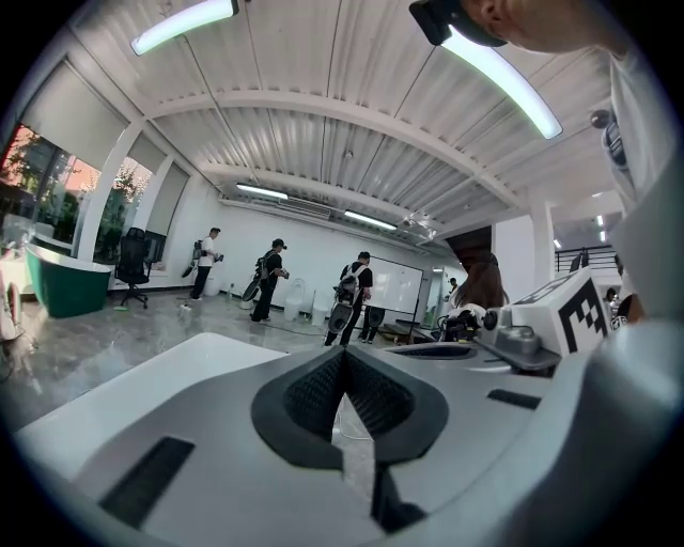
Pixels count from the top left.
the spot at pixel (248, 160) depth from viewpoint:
244cm
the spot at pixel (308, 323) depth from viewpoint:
360cm
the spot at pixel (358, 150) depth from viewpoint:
189cm
